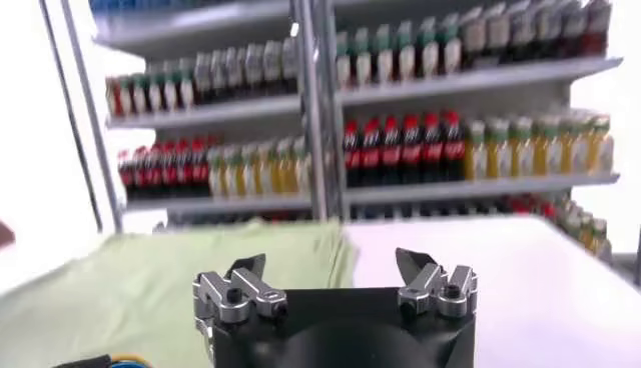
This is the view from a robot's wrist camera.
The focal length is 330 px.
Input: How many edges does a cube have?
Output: Twelve edges
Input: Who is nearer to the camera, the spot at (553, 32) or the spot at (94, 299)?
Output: The spot at (94, 299)
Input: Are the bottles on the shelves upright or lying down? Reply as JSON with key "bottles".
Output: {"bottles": "upright"}
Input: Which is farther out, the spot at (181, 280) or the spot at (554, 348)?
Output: The spot at (181, 280)
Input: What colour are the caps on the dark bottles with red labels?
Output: The caps on those bottles are red.
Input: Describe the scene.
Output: A black gripper with two metal-jointed fingers points over a white surface partly covered by pale green fabric. Behind it are shelves lined with rows of drink bottles, with a shiny vertical post in front of them. The background is somewhat blurry and brightly lit.
